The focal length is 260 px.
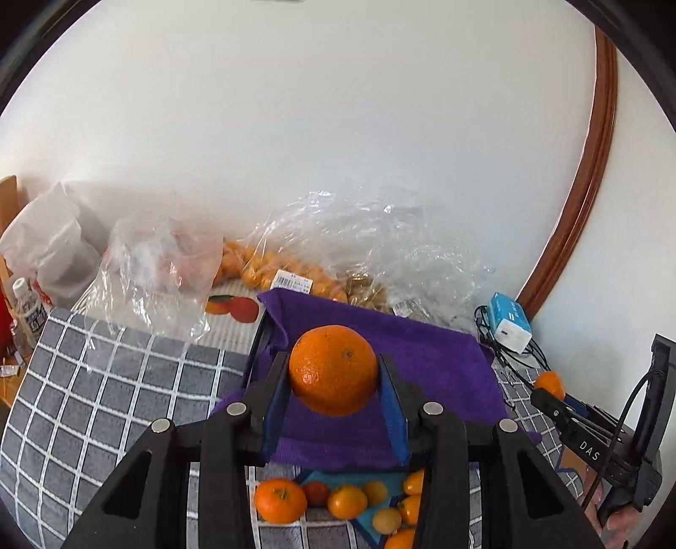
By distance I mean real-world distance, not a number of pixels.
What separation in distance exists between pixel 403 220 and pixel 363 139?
158 mm

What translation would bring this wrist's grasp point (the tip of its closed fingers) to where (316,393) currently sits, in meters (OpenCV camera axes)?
(-0.007, 0.005, -0.034)

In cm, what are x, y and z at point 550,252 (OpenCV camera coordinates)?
(58.2, -11.1, 51.5)

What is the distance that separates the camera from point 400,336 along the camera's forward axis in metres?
0.375

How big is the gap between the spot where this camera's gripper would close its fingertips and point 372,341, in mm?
238

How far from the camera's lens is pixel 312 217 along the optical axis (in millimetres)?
389

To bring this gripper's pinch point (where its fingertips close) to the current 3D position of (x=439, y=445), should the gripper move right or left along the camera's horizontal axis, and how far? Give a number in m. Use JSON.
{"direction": "right", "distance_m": 0.029}

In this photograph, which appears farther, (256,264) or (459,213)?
(459,213)

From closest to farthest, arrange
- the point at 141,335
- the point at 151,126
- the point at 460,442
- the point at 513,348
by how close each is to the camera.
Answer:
the point at 460,442 < the point at 141,335 < the point at 151,126 < the point at 513,348

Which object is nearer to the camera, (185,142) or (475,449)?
(475,449)

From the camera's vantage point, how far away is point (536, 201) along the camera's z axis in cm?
45.5

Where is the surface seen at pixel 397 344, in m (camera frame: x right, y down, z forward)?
(0.093, 0.075, 0.372)

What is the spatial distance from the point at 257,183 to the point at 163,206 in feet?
0.609

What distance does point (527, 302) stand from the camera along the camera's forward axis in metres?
0.590

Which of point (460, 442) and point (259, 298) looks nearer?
point (460, 442)

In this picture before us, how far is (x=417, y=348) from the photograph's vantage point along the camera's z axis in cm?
37.5

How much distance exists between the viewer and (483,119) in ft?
1.145

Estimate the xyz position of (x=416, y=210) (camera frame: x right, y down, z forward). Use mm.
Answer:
(151, -152, 445)

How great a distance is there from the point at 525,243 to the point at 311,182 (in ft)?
1.763

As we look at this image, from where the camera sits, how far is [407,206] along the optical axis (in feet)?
1.448

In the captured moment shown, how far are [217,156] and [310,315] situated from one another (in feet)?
0.991

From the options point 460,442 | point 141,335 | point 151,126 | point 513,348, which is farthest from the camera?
point 513,348

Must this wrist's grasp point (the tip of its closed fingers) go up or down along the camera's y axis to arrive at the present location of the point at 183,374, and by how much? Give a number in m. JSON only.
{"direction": "down", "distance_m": 0.050}

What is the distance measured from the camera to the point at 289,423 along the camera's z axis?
0.228m

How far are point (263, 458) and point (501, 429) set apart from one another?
0.240 ft

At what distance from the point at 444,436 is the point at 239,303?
0.337 metres

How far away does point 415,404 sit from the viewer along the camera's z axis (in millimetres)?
78
